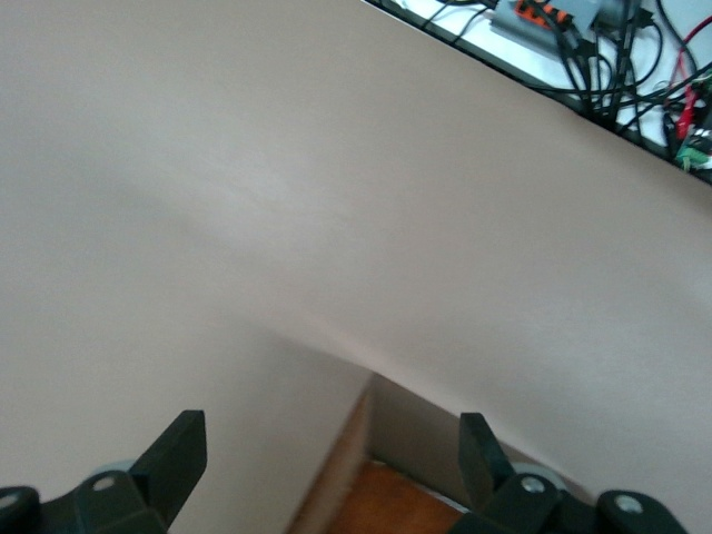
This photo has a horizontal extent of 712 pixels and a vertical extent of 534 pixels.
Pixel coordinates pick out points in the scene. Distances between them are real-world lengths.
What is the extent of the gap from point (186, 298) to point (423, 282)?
267mm

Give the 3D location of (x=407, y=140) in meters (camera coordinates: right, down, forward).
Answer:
(0.053, -0.144, 0.472)

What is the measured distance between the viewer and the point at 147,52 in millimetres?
488

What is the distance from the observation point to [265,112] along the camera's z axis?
481mm

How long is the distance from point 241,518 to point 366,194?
391 millimetres

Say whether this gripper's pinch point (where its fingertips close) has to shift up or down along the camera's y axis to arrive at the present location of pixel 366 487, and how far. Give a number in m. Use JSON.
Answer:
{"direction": "down", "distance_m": 0.071}

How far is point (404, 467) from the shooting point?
0.886 feet

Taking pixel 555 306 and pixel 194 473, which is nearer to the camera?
pixel 194 473

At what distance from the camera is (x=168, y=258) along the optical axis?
48.8cm

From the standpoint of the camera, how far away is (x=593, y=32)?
44.2cm

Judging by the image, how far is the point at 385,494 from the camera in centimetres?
26.3

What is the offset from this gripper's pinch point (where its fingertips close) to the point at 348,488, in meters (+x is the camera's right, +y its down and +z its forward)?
(0.004, 0.072, 0.101)

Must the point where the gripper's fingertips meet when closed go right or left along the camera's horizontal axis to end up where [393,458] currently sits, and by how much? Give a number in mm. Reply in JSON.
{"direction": "right", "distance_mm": 32}

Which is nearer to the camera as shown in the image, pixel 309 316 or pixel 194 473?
pixel 194 473

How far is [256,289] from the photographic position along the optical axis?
482 mm

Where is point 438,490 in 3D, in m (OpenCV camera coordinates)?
(0.049, 0.136, 0.267)

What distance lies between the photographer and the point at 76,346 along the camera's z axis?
494mm

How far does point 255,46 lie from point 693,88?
1.554 feet

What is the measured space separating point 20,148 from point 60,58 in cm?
11.4

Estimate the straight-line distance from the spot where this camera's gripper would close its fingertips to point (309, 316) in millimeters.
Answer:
318

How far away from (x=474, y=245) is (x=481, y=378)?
0.15 meters

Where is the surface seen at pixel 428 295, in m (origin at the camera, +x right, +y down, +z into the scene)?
(0.076, 0.026, 0.471)

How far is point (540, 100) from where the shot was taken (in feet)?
1.52

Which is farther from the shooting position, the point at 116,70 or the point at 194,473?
the point at 116,70

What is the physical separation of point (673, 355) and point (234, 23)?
60.4 centimetres
